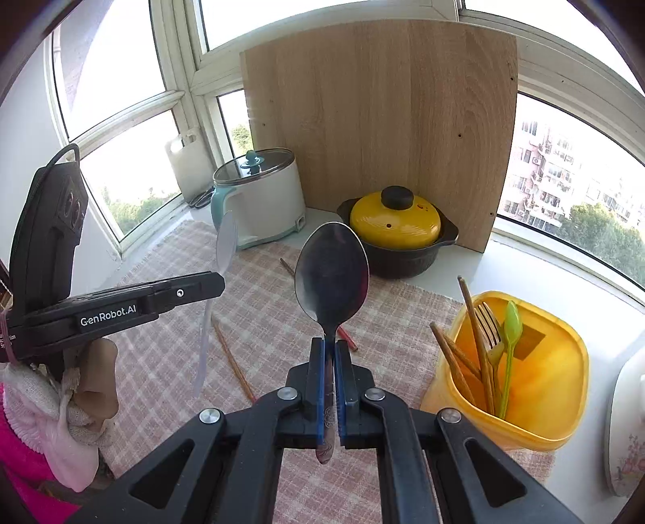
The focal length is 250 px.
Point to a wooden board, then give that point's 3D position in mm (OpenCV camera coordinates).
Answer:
(379,121), at (96, -277, 362)

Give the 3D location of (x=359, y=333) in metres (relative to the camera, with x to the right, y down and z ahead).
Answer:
(0.047, 0.073, 0.333)

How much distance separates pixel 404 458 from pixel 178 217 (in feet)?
2.699

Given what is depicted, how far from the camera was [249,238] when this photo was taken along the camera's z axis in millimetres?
472

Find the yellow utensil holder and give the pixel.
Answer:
(544, 387)

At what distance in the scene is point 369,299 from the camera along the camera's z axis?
36.9cm

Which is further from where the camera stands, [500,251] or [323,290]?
[500,251]

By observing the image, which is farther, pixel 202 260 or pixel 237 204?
pixel 202 260

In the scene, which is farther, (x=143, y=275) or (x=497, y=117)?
(x=143, y=275)

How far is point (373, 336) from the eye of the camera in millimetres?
327

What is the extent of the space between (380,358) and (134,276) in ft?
1.968

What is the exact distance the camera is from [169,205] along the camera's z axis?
69.0cm

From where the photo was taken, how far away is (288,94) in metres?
0.402

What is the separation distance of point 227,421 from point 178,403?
1.006ft

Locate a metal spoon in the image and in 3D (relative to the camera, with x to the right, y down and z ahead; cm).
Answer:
[331, 274], at (0.4, -0.3, 13.4)

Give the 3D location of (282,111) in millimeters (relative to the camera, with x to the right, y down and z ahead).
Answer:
(-90, -361, 435)

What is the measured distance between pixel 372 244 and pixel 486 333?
21.0cm

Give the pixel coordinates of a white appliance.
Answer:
(629, 423)

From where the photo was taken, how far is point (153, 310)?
0.103m

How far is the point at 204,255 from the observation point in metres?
0.502

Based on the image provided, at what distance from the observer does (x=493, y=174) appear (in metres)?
0.312
